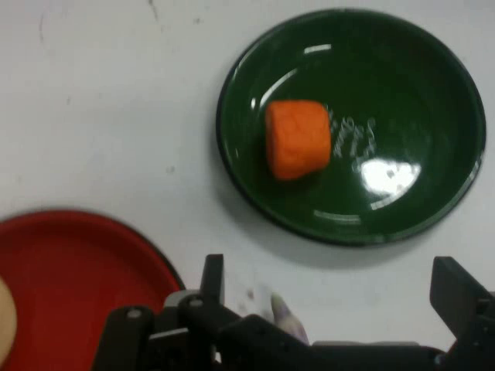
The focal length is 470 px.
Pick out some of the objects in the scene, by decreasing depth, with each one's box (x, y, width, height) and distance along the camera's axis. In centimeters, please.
- green plate: [217, 9, 269, 236], 42.2 cm
- red plate: [0, 211, 183, 160], 38.4 cm
- orange block: [265, 100, 66, 80], 36.7 cm
- beige round object: [0, 278, 17, 89], 35.7 cm

